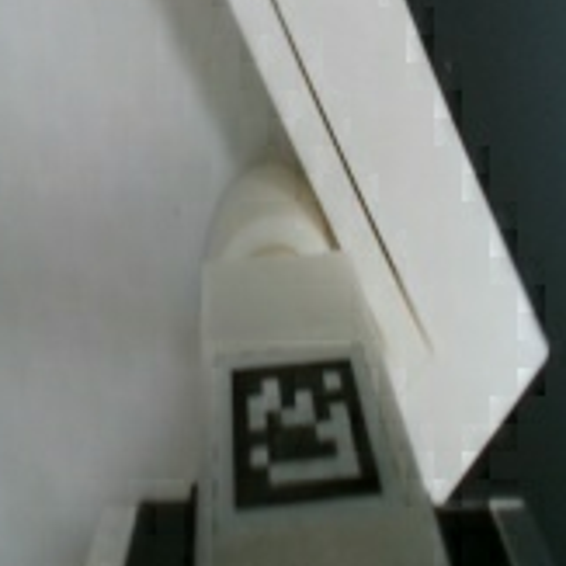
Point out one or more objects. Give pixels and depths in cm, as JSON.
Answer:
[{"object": "slab", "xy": [36, 182], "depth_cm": 14.2}]

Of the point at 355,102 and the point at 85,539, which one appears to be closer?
the point at 355,102

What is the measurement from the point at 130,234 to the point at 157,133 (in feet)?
0.06

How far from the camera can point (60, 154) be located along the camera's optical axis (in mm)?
141

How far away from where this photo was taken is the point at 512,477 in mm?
174

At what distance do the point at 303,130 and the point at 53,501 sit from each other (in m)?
0.10

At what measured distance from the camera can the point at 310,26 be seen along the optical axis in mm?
115

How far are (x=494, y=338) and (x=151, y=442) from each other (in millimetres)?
94

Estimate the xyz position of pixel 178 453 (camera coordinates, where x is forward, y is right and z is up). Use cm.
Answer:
(16.0, -3.0, -2.8)

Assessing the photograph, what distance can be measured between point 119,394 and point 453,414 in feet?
0.29

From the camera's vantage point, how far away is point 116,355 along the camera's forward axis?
15.3 cm

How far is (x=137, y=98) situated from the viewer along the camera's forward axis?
0.14m

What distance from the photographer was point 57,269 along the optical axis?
5.78 inches

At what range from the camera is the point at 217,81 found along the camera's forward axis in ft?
0.46

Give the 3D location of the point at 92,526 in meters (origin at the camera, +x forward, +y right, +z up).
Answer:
(0.162, -0.056, -0.040)

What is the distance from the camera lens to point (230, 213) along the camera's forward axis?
5.32 inches

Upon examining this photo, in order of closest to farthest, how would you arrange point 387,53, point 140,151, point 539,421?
point 387,53 < point 140,151 < point 539,421

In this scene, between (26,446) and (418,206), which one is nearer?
(418,206)
